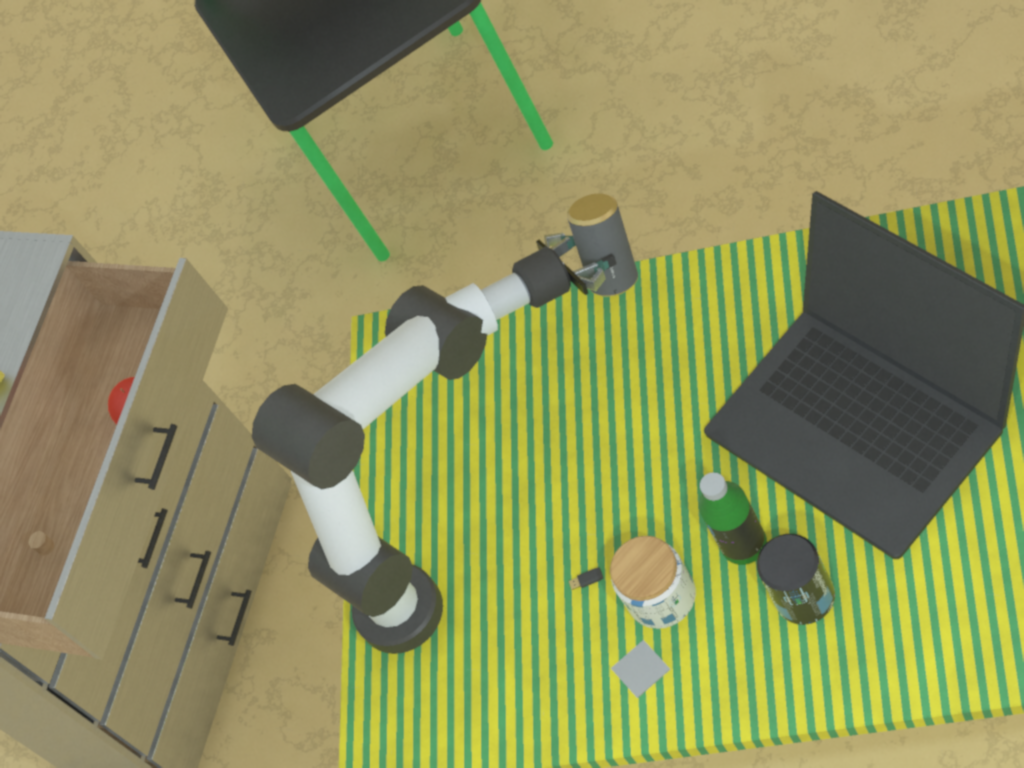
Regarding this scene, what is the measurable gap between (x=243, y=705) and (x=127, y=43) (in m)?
1.620

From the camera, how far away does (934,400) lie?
261.4 cm

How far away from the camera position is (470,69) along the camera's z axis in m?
4.204

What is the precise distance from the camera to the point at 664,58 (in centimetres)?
405.9

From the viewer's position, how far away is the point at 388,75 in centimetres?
426.6

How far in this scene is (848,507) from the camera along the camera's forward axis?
2581mm

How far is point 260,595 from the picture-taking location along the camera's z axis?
147.79 inches

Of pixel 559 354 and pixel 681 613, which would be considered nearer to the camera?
pixel 681 613

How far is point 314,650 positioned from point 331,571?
3.678 feet

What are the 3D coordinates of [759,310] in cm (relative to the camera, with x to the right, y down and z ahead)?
(32.7, -9.7, 277.5)

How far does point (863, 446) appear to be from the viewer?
2614mm

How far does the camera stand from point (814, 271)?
2.680 meters

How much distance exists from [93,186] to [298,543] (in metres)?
1.039

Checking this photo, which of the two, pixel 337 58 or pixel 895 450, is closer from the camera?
pixel 895 450

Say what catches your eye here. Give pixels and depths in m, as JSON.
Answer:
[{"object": "laptop", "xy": [877, 382], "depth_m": 2.652}, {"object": "bottle", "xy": [731, 519], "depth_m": 2.502}]

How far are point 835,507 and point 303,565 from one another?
1411mm

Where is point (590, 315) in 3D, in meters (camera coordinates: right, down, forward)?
(0.107, -0.093, 2.857)

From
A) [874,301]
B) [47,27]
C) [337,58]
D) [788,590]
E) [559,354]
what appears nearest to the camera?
[788,590]
